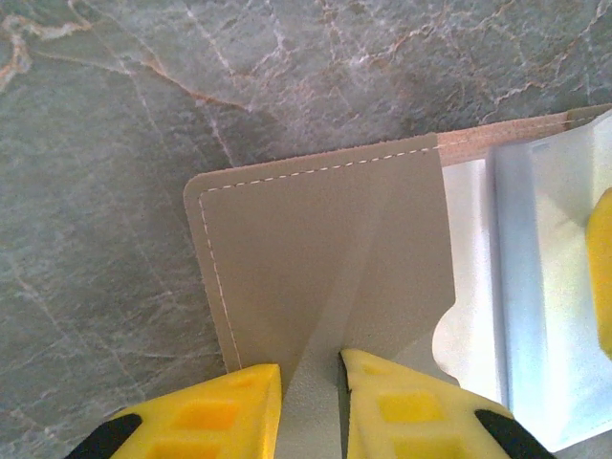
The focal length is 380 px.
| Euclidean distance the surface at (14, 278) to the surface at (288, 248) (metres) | 0.058 |
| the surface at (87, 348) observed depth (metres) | 0.084 |
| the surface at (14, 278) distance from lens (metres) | 0.078 |
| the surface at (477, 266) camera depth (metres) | 0.103 |
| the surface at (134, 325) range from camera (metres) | 0.086 |
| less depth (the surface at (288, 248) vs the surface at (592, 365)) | surface at (288, 248) |
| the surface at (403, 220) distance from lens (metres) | 0.092 |
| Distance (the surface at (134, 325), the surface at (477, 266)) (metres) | 0.089 |
